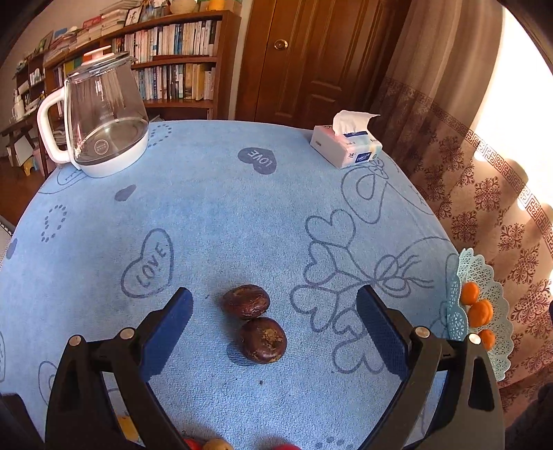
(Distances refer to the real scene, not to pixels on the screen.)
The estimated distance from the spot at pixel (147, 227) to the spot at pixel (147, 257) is 0.04m.
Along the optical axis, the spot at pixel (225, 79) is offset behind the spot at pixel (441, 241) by 0.63m.
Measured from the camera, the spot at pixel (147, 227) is 0.22m away.
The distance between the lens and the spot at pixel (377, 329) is 0.08m.
